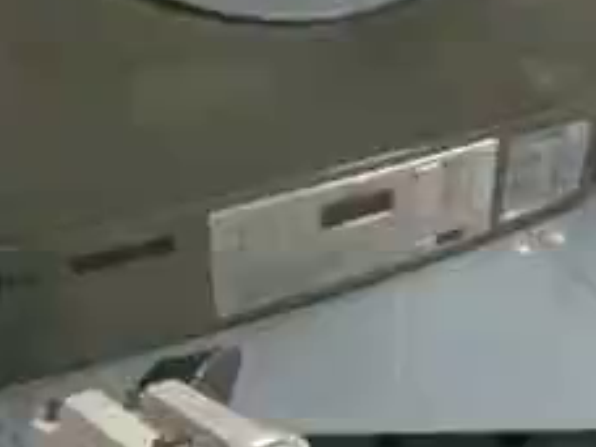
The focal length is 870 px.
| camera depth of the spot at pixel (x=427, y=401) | 703 millimeters. |
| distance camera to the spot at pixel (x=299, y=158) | 720 millimeters. |
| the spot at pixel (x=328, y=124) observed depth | 716 millimeters. |
